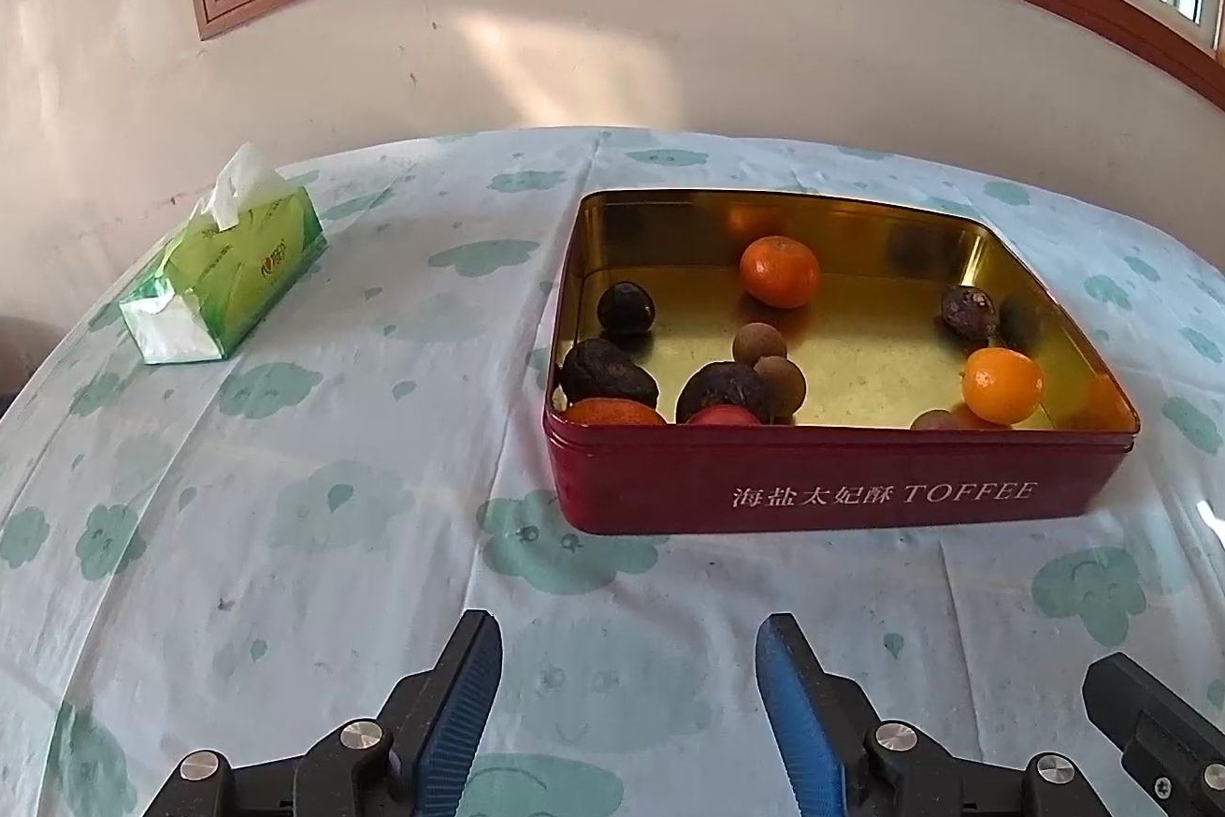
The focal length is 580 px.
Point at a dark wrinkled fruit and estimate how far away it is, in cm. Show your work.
Position in the image: (594, 369)
Edges: (561, 368), (648, 374)
Size in the image = √((648 − 561)² + (374 − 368)²) = 87 px
Actual size ≈ 3.4 cm
Distance from the camera = focal length × actual size ÷ size in the image = 580 × 3.4 ÷ 87 = 22.7 cm
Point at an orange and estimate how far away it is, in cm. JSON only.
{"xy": [781, 271], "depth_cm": 26.6}
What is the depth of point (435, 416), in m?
0.241
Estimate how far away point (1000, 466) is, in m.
0.171
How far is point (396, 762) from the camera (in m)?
0.069
